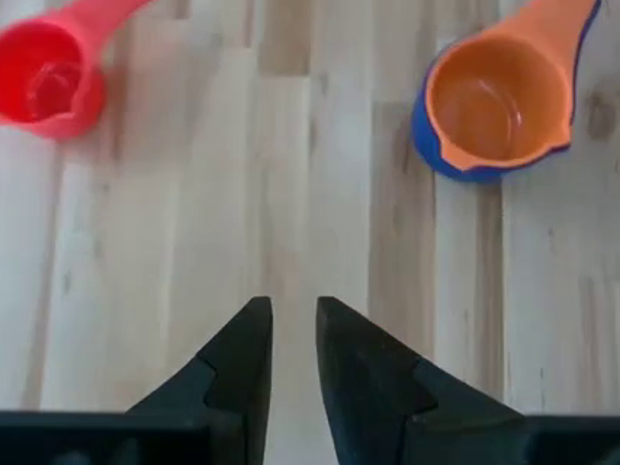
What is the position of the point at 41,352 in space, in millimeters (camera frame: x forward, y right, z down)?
(312, -190, 85)

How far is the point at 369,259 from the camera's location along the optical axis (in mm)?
329

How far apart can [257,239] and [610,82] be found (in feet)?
0.882

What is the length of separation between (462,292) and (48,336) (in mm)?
289

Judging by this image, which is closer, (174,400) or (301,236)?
(174,400)

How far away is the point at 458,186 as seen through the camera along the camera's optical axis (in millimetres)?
338

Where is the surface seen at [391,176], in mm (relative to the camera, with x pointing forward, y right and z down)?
(337, 56, -39)

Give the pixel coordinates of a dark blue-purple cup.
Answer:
(436, 144)

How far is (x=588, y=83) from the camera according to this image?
1.150 feet

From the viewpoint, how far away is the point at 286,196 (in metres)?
0.333

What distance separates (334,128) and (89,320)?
0.221 meters

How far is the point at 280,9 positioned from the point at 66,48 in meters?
0.159

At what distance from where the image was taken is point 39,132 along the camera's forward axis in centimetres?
30.2

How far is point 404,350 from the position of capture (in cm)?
7.9

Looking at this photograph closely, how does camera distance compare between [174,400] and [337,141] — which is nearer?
[174,400]

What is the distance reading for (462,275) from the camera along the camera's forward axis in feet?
1.080

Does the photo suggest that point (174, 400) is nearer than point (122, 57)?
Yes

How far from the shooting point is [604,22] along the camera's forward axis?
1.172 ft
